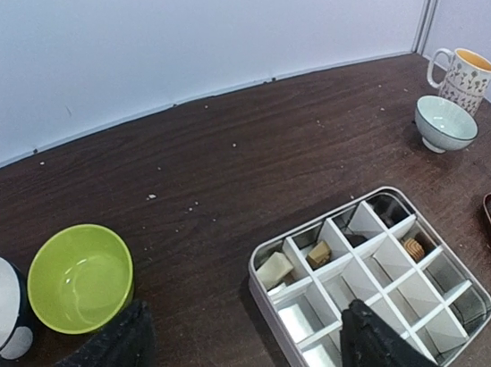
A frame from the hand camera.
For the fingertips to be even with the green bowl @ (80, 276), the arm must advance 13.4 cm.
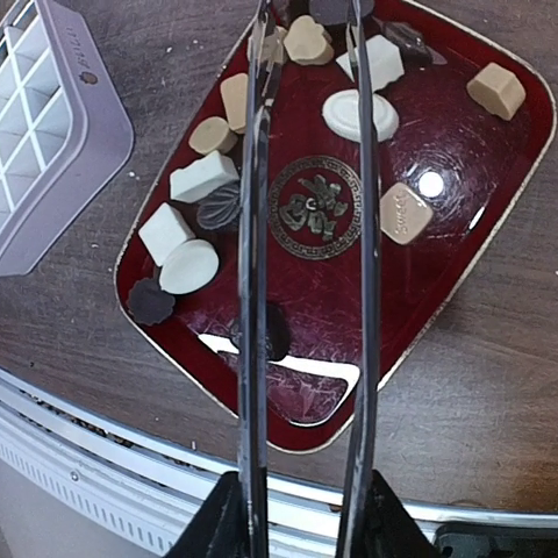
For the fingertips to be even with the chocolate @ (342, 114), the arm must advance 13.7 cm.
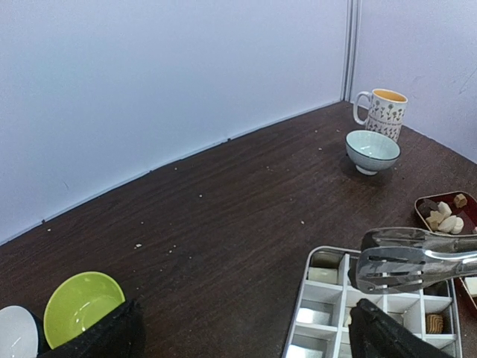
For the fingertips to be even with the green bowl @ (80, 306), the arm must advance 9.7 cm.
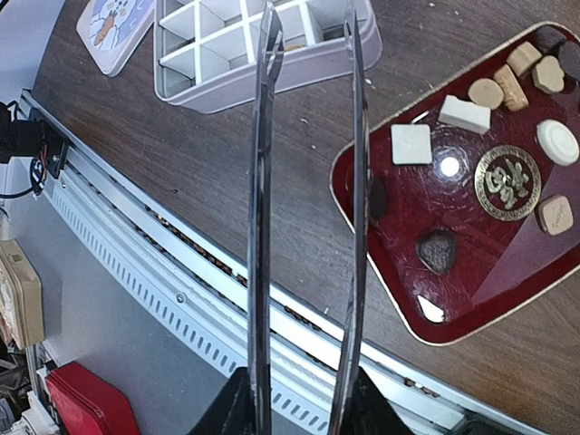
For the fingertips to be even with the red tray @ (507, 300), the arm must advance 8.3 cm.
